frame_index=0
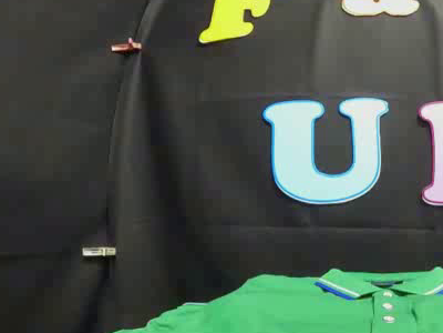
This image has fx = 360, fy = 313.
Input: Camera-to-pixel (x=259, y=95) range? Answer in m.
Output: Close to 1.013 m.
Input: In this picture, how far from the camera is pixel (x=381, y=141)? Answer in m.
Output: Roughly 0.861 m from the viewpoint.
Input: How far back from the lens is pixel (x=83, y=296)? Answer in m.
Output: Somewhere near 0.951 m.
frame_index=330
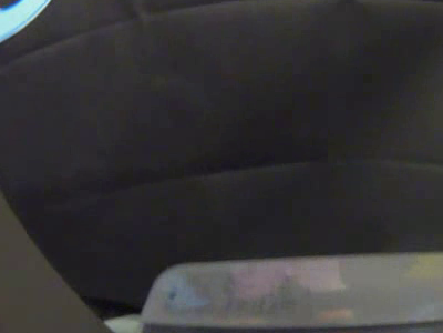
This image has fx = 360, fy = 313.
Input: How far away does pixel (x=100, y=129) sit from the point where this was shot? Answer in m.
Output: That's 0.680 m.
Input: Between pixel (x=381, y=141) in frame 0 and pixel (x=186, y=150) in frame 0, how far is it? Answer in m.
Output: That's roughly 0.541 m.
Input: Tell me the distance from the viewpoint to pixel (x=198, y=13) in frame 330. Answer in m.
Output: That's 0.548 m.
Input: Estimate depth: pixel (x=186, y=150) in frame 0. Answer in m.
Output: 1.064 m or so.
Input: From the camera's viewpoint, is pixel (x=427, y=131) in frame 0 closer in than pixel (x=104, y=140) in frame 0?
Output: Yes
